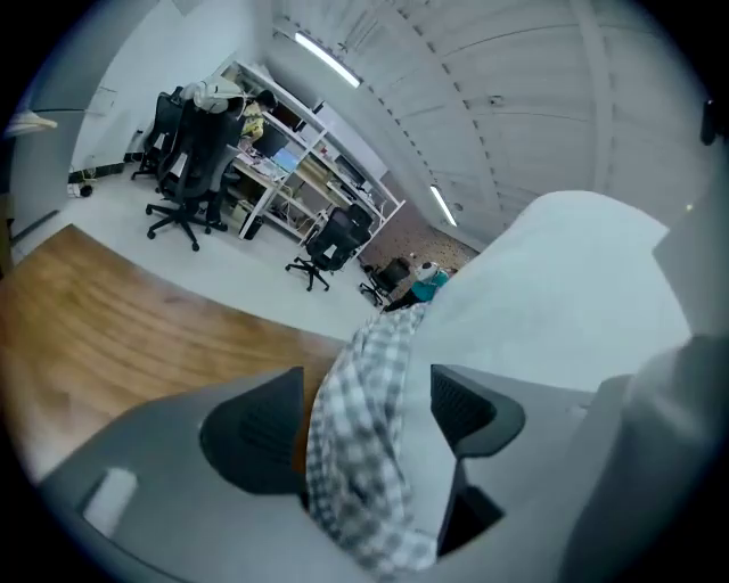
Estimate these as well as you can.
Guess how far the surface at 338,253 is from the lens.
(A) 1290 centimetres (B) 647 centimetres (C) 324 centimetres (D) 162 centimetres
D

